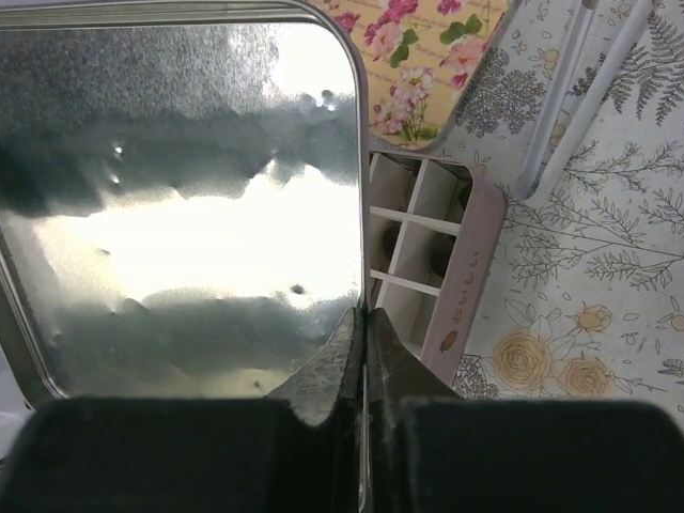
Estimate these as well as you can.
I'd like the distance from the camera to the lid seen at (146, 203).
(A) 8.0 cm
(B) 16.6 cm
(C) 3.9 cm
(B)
Estimate the distance between the camera and the box seen at (469, 251).
(A) 30.6 cm
(B) 49.7 cm
(C) 80.9 cm
(D) 131.6 cm
(A)
Please report the distance between the lens and the surface at (82, 109).
(A) 15.9 cm
(B) 31.1 cm
(A)
Which is further into the scene, the surface at (314, 327) or the surface at (336, 79)?
(A) the surface at (336, 79)
(B) the surface at (314, 327)
(B)
the depth at the surface at (485, 276)?
(A) 14.8 cm
(B) 33.5 cm
(C) 22.2 cm
(D) 9.8 cm
(B)
